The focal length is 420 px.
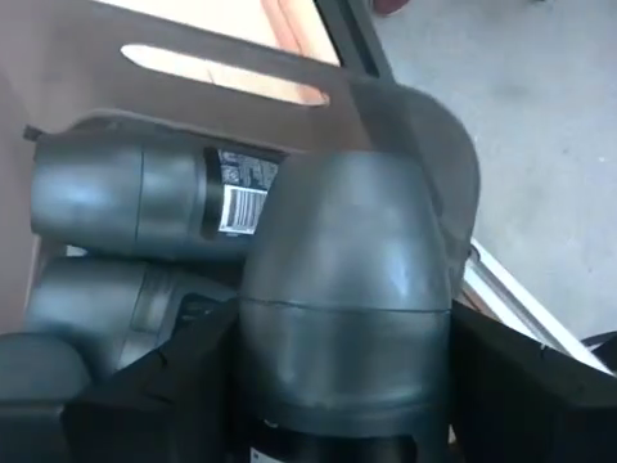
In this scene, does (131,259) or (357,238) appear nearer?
(357,238)

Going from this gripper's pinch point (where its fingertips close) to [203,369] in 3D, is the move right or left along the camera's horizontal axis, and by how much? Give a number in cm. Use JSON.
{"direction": "left", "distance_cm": 2.6}

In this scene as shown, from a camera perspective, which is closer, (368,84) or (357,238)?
(357,238)

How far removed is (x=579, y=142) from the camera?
1.089 meters

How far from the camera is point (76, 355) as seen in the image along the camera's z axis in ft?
0.395

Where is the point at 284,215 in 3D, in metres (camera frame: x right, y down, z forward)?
(-0.005, -0.003, 0.090)

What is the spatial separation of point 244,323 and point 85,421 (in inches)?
1.98

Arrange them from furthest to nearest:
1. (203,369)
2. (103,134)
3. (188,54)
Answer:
(188,54), (103,134), (203,369)

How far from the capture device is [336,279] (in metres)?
0.080

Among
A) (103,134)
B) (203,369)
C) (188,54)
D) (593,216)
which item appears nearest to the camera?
(203,369)

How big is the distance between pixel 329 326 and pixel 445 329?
0.087 ft

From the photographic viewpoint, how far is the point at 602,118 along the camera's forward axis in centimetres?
110.1

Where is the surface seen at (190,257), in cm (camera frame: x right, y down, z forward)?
(-3.9, 0.9, 13.6)

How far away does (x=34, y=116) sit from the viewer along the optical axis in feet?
0.545

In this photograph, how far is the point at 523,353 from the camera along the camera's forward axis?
2.87 inches

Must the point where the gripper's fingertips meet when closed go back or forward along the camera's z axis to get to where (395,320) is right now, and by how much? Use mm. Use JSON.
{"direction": "back", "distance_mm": 30}

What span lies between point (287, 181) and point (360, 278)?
0.093 ft

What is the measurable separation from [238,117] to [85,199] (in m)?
0.084

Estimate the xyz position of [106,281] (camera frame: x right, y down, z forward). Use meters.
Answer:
(-0.064, 0.016, 0.130)

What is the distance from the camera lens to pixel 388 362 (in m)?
0.079

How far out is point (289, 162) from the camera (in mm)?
96

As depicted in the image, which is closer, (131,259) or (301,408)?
(301,408)

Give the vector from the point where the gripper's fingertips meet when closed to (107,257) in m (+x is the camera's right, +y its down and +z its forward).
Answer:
(-0.074, -0.012, 0.025)

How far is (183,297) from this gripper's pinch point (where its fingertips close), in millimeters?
55

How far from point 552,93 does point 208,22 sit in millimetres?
1130

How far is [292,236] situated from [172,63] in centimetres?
12.9

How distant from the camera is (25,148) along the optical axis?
6.52 inches
